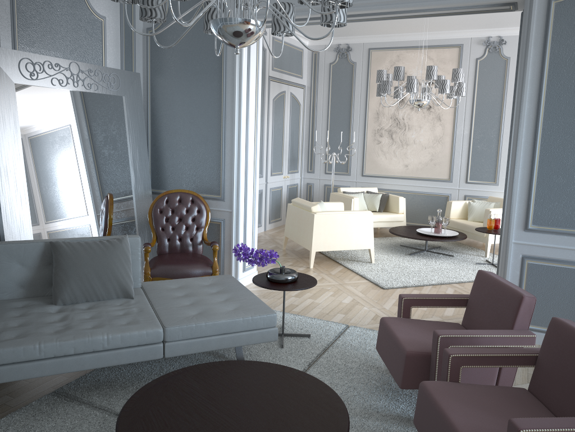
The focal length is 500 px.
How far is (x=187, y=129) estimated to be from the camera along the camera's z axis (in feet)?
14.0

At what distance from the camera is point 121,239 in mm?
2859

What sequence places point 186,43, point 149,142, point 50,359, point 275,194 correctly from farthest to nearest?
point 275,194 > point 149,142 > point 186,43 > point 50,359

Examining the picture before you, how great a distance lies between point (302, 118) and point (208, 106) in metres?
3.64

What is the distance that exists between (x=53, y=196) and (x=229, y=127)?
1.43 metres

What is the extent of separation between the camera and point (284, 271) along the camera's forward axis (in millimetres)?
3163

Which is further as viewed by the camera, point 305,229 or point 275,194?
point 275,194

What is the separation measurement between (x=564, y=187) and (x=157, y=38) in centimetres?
336

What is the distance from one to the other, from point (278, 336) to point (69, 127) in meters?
2.12

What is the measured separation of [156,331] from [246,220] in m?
1.94

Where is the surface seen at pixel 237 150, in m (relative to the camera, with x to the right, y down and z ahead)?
(-0.41, -0.47, 4.09)

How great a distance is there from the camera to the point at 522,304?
2239mm

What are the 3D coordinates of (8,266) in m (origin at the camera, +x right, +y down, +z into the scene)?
(-1.51, 0.32, 2.69)

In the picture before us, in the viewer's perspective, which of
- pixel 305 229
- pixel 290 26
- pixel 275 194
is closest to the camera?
pixel 290 26

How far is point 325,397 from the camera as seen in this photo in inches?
80.5

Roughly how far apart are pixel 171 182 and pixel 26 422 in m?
2.50

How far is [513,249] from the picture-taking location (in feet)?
10.7

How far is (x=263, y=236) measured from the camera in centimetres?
646

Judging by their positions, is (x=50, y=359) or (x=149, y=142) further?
(x=149, y=142)

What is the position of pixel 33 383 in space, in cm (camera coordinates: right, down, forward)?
(-130, 90, 256)

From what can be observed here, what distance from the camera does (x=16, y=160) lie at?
3228 millimetres

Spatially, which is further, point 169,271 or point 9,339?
point 169,271

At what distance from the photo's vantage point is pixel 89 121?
380 centimetres
